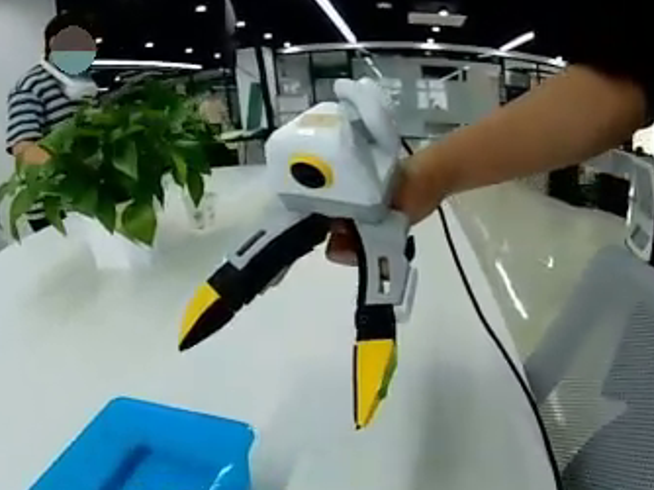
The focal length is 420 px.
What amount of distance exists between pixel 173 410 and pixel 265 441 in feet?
0.278

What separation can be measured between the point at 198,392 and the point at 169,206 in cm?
89.0

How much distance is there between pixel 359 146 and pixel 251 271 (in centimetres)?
11.2

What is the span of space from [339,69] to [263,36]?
49.44 inches

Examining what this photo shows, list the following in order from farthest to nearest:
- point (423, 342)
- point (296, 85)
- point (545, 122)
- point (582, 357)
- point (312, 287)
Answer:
point (296, 85) > point (312, 287) > point (423, 342) > point (582, 357) > point (545, 122)

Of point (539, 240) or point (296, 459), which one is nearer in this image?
point (296, 459)

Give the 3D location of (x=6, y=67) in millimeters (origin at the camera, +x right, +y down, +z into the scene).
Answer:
(-2357, -1603, 2354)

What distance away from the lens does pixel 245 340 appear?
1.497 feet

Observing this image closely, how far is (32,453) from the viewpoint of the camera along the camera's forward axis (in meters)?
0.263

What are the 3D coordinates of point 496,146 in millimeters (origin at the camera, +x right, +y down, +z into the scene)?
(130, -78, 290)

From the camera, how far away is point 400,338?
461 mm

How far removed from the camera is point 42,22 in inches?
104.84

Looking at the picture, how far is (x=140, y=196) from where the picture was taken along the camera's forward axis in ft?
1.958

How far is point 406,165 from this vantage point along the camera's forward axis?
29.0 centimetres

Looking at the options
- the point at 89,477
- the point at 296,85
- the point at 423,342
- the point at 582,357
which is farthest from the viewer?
the point at 296,85

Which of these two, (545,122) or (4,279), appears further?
(4,279)

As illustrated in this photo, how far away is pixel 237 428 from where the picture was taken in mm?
252

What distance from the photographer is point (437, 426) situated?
0.325 m

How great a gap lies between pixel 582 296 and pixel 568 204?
532.9cm

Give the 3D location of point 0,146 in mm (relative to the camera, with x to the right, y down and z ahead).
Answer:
(-2355, -906, 2364)

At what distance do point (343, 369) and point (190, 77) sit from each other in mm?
5974

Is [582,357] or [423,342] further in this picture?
[423,342]

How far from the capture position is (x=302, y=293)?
573 mm
